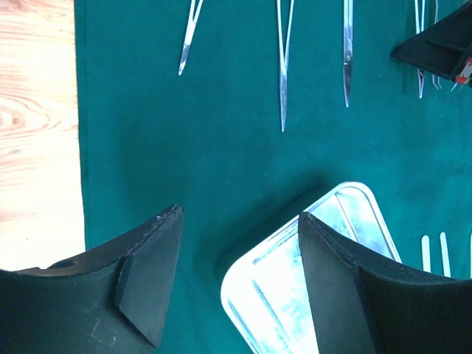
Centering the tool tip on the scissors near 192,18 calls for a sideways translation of 4.1 centimeters left.
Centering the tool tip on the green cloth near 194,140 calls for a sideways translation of 3.9 centimeters left.
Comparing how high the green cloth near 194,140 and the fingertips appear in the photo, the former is higher.
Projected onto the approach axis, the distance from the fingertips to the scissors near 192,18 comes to 16.5 centimeters.
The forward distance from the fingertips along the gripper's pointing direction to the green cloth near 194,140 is 9.5 centimeters.
